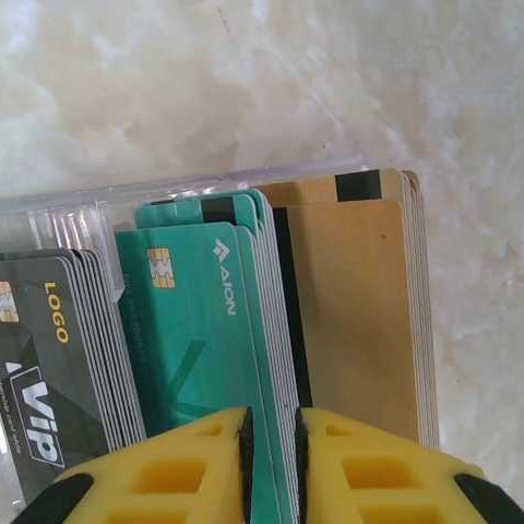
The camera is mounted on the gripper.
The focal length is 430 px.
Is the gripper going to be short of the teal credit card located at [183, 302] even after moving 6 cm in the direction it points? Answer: No.
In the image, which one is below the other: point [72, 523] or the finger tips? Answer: Point [72, 523].
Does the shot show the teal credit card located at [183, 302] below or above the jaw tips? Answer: Above.
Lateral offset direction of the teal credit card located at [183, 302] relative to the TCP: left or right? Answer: Left.
